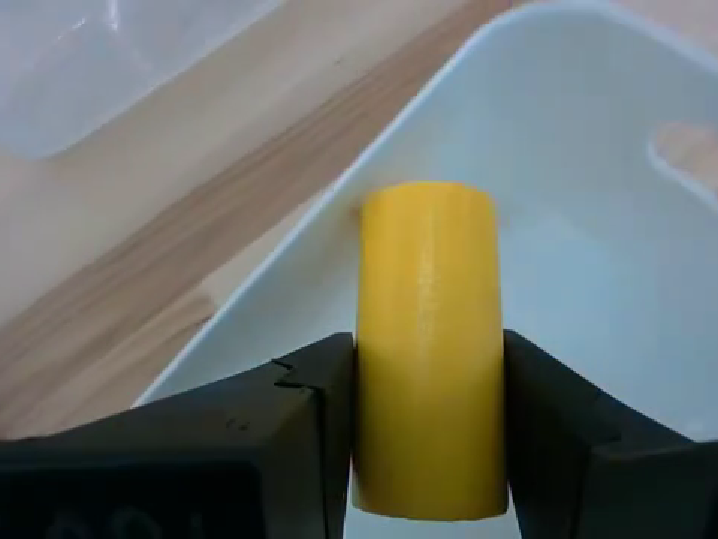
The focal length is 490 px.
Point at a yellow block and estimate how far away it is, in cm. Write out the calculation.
Position in the image: (431, 345)
Edges: (358, 351), (503, 351)
Size in pixels = 503 - 358 = 145 px
Actual size: about 2.8 cm
Depth = focal length * actual size / size in pixels = 490 * 2.8 / 145 = 9.5 cm
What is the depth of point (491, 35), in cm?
19.1
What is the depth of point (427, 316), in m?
0.090
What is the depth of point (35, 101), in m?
0.192
